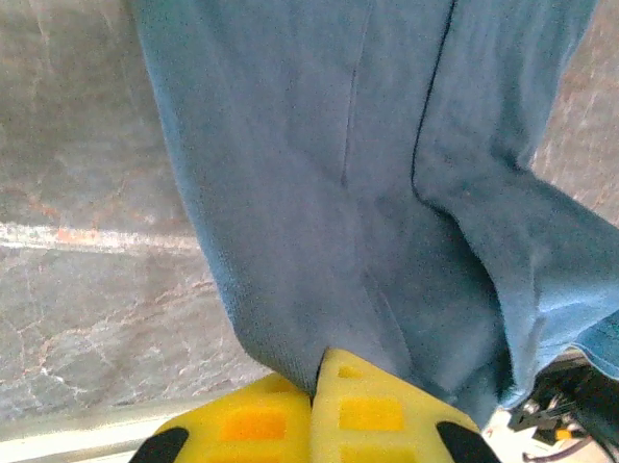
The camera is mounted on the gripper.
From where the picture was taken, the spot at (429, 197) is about 9 inches away.
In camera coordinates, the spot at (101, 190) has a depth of 6 inches.
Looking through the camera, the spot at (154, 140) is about 6 inches away.
